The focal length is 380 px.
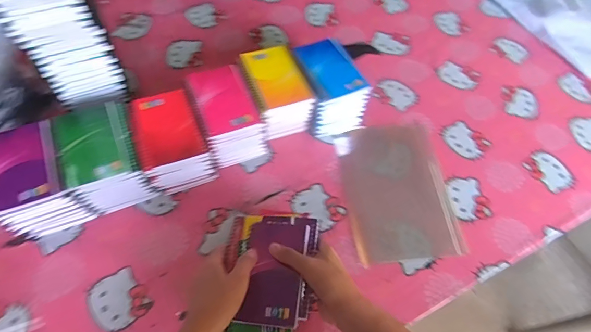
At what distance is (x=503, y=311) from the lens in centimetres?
147.2

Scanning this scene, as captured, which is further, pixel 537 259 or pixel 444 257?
pixel 537 259

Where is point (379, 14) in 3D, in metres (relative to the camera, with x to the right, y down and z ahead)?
(0.196, -0.354, 0.891)

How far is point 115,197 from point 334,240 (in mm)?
345

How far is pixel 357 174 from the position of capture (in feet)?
2.204

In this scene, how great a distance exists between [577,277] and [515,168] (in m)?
1.290

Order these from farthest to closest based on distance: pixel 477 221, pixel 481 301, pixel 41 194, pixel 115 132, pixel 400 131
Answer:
pixel 481 301
pixel 400 131
pixel 477 221
pixel 115 132
pixel 41 194

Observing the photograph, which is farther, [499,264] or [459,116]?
[459,116]

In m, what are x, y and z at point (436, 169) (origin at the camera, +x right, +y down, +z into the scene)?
(0.250, 0.006, 0.676)

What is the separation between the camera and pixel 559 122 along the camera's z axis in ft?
2.511

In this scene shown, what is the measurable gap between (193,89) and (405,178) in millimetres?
390

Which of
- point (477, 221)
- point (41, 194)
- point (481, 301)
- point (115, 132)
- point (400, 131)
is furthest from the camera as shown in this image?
point (481, 301)

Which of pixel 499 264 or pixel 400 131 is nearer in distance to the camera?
pixel 499 264

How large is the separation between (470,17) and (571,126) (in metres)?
0.345

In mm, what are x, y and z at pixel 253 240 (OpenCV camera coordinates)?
(-57, 101, 515)

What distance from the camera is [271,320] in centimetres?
46.4

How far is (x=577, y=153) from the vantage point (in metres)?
0.734

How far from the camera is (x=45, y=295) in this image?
0.526 metres

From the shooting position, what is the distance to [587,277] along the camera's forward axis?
5.291ft

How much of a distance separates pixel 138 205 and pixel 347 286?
35.7 centimetres

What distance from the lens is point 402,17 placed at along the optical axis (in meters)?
0.886

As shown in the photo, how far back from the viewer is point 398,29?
33.99 inches

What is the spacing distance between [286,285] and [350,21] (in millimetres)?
644
